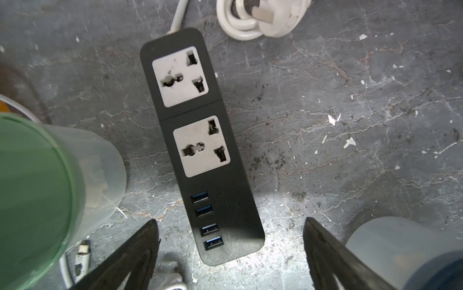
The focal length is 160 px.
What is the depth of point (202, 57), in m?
0.115
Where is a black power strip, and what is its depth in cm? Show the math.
Pixel: (229, 235)
Edge pixels: (169, 156), (233, 136)
Apparent span = √((233 − 169)² + (156 − 136)²) = 67 px
True span ≈ 4.7 cm
Depth = focal length × true span / apparent span = 160 × 4.7 / 67 = 11.2 cm
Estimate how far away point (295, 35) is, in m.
0.147
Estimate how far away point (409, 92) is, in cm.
14.4
